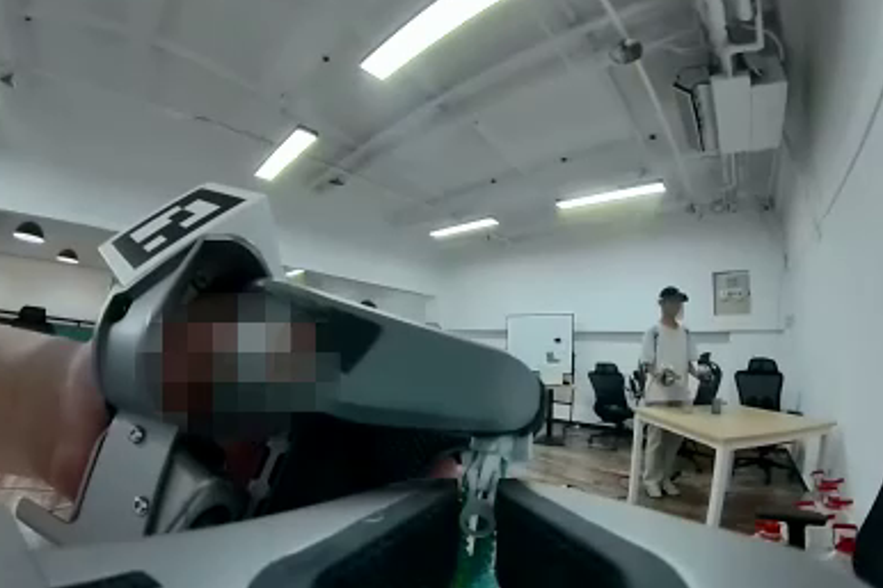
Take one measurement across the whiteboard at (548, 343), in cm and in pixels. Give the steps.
Actual span ≈ 111.0 cm
Opposite edges: (506, 343), (573, 343)
Span in the image = 573 − 506 = 67 px
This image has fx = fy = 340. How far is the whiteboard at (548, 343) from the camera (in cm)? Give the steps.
Depth = focal length × actual span / span in the image = 340 × 111.0 / 67 = 563.3 cm
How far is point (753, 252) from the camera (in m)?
3.652
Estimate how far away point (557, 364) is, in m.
4.301
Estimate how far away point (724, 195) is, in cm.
365.1
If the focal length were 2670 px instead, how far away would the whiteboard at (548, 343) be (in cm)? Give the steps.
Depth = focal length × actual span / span in the image = 2670 × 111.0 / 67 = 4423.4 cm
